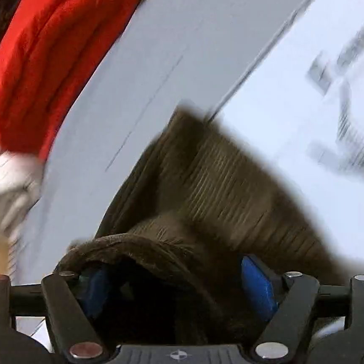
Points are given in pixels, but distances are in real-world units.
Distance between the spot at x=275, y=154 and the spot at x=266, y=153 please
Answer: 0.6 cm
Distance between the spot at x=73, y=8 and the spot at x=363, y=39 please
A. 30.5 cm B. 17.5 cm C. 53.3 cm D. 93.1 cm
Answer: C
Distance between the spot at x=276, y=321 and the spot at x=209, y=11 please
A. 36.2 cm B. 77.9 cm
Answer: A
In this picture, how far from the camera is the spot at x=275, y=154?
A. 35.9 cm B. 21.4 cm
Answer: B
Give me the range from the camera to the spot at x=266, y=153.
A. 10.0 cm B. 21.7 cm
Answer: B
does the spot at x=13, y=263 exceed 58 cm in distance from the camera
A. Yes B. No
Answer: A
